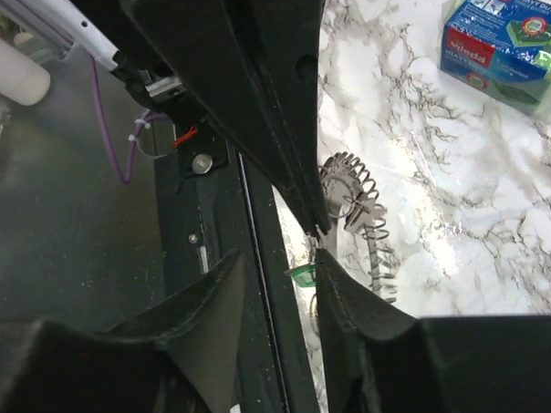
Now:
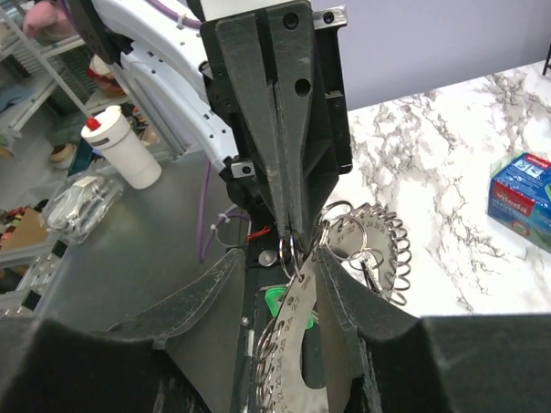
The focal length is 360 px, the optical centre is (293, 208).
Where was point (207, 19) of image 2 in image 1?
out of view
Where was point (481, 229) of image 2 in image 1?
[433, 88]
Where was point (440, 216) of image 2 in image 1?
[387, 80]
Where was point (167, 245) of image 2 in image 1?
[85, 169]
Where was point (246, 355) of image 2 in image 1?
[203, 272]
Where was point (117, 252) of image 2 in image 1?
[30, 188]
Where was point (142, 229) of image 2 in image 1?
[51, 154]
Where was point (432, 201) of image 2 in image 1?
[377, 62]
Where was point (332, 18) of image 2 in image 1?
out of view
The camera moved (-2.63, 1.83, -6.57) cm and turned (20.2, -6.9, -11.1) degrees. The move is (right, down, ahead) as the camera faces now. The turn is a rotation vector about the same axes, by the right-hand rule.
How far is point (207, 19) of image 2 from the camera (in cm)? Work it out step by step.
In image 1: out of view, so can't triangulate
Estimated depth ≈ 18.8 cm
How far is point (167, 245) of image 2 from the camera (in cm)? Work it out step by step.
In image 1: (85, 169)
Lens distortion: small
With the camera's turn undone = (85, 169) rotated by (-20.2, 6.9, 11.1) degrees = (137, 262)
Disparity in x = 137 - 167 = -30 px
Pixels from centre = 137 - 293 = -156 px
Depth = (focal length · move right - pixels from centre · move ahead) / disparity = (360 · (-2.63) - (-156) · (-6.57)) / (-30) = (-946.8 - 1024.92) / (-30) = -1971.72 / (-30) = 65.7 cm
